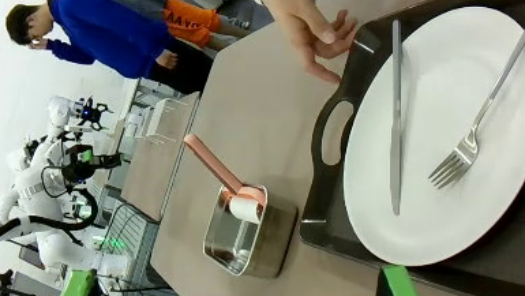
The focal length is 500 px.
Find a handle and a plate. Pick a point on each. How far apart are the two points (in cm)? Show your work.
Handle: pixel (227, 178), depth ≈ 70.9 cm
Plate: pixel (457, 55), depth ≈ 45.3 cm
Gap in the image plane ≈ 27.2 cm
Depth gap = 70.9 − 45.3 = 25.6 cm
Distance = √(gap in the image plane² + depth gap²) = √(27.2² + 25.6²) = 37.4 cm
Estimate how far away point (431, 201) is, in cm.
43.2
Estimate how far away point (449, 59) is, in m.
0.46
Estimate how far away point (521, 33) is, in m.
0.38
